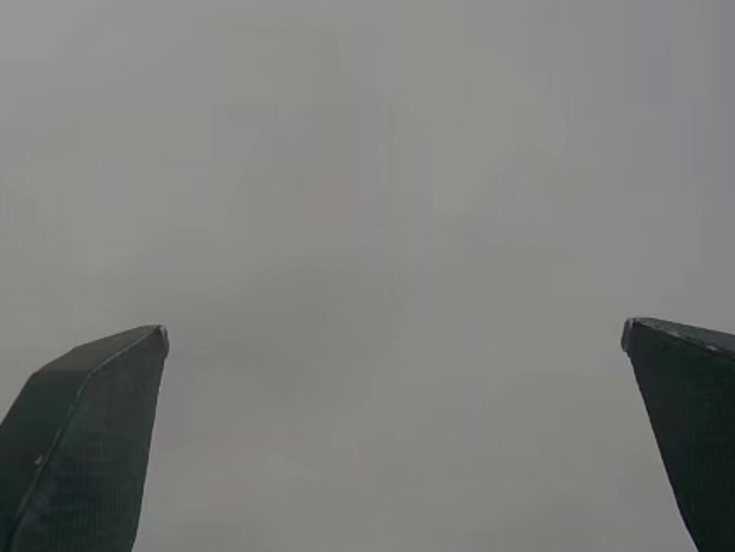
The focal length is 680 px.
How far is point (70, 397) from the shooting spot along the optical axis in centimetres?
6.7

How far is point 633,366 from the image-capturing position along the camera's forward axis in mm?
100

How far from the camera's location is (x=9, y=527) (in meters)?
0.054

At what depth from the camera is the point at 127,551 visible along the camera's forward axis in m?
0.077

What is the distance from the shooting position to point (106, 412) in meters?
0.073

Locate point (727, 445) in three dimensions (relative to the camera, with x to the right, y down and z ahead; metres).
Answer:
(0.041, 0.019, 0.078)

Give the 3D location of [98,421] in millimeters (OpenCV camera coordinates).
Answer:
(-29, 16, 71)

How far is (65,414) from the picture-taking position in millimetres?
65

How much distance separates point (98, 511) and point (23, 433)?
12 millimetres

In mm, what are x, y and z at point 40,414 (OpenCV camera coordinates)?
(-33, 14, 65)

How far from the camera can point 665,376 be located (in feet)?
0.296

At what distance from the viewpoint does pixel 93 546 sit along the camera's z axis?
0.221 feet

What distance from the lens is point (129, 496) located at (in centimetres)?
7.8
